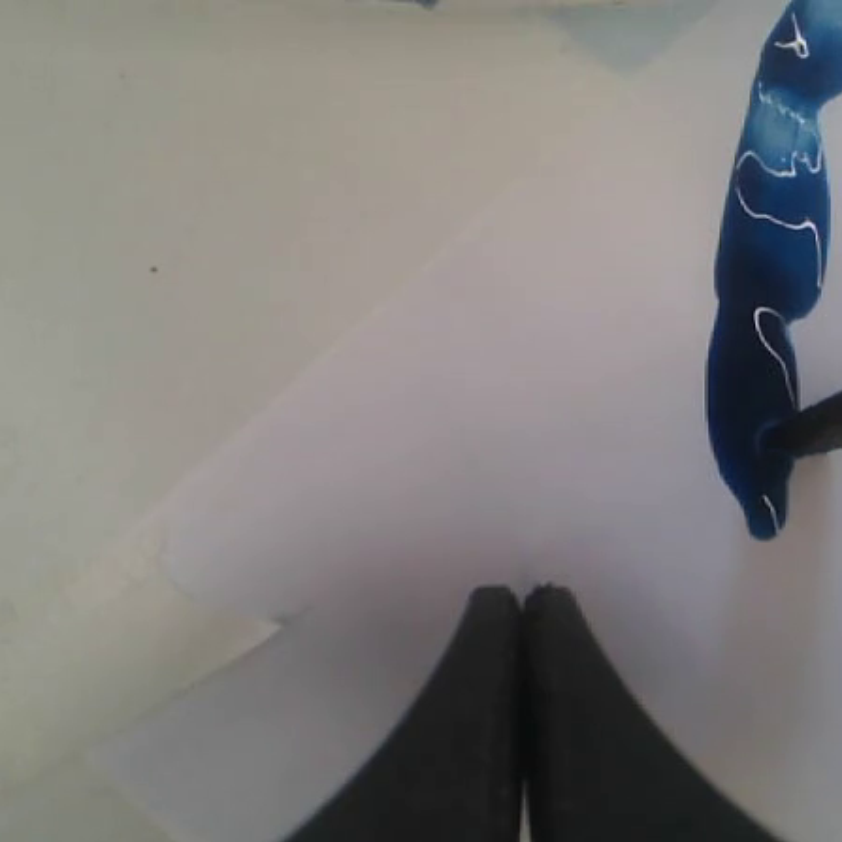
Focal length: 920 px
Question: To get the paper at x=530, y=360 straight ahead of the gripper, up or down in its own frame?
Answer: Go up.

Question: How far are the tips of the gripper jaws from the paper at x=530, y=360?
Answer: About 50 mm from the paper at x=530, y=360.

